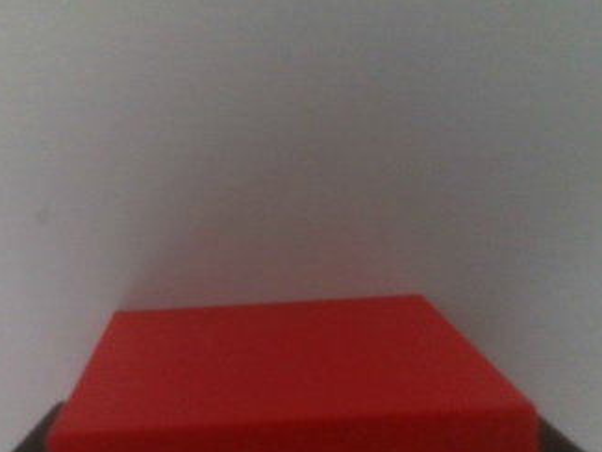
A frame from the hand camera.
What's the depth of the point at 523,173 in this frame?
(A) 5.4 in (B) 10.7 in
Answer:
(A) 5.4 in
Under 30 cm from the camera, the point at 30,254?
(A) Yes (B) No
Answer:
(A) Yes
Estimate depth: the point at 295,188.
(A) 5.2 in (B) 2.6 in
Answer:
(A) 5.2 in
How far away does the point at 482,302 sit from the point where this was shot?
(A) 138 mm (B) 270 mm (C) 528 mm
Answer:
(A) 138 mm
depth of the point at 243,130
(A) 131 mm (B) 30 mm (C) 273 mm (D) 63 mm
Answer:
(A) 131 mm
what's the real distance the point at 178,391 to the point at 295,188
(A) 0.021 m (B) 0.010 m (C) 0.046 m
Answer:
(C) 0.046 m
